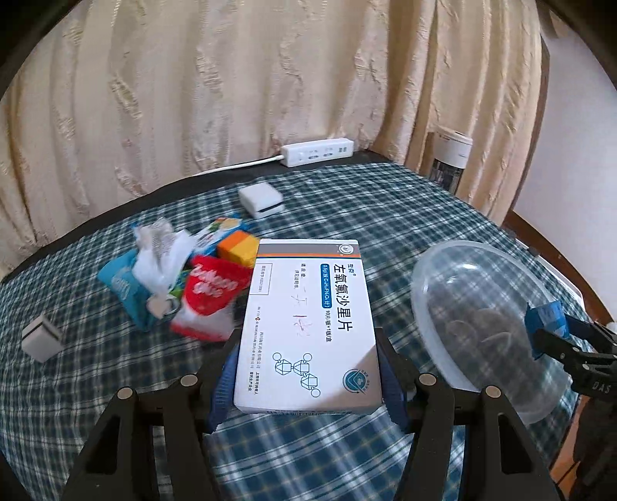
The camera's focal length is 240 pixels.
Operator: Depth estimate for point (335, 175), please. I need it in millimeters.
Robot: ~449mm
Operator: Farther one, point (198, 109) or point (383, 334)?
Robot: point (198, 109)
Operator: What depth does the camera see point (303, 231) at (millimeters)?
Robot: ~308mm
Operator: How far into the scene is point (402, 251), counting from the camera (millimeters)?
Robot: ~283mm
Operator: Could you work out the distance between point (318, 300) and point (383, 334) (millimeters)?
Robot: ~36mm
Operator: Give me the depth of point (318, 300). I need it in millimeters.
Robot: ~119mm
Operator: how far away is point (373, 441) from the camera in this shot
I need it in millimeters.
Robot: ~136mm
